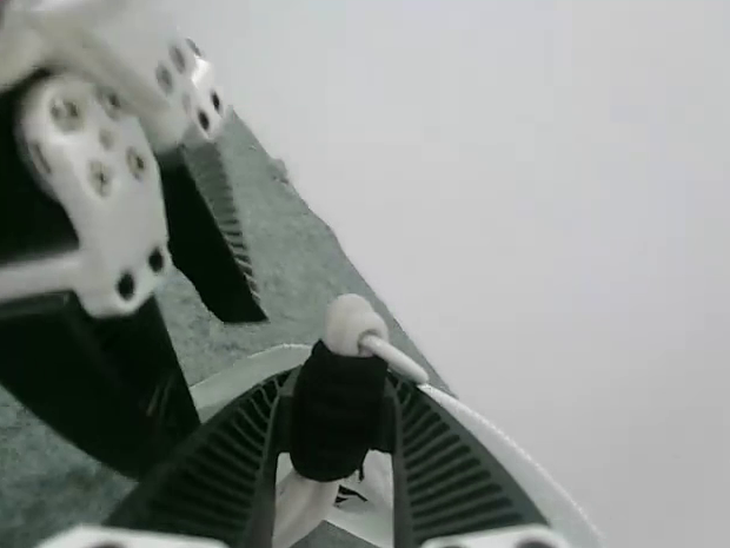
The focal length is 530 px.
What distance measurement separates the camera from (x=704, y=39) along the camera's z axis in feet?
1.336

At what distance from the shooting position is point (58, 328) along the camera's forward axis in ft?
0.318

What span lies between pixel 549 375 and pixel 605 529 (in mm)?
139

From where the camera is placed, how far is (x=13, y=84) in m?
0.077

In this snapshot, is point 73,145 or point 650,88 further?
point 650,88

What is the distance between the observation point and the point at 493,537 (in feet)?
0.253

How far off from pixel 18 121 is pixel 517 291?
1.499 feet

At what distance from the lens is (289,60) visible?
614 millimetres

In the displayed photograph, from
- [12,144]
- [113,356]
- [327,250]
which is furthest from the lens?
[327,250]

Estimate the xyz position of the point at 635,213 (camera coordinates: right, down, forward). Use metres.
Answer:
(0.224, -0.050, 0.437)

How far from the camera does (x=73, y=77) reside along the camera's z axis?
0.083 metres

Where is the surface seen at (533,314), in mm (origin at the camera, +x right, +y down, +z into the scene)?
(155, 37, 483)

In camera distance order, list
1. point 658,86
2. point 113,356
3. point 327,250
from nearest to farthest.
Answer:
point 113,356 → point 658,86 → point 327,250

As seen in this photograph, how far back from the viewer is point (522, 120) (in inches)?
19.16

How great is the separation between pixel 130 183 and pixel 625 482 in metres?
0.481

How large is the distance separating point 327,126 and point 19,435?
432mm

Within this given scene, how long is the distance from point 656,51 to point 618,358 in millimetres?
254

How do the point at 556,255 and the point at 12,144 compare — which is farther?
the point at 556,255

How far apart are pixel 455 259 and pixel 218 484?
449 millimetres

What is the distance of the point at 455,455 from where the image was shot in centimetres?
9.7

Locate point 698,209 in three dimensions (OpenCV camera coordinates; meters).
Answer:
(0.261, -0.051, 0.412)

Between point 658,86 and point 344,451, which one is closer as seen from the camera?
point 344,451

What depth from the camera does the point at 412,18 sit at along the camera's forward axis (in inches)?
21.20
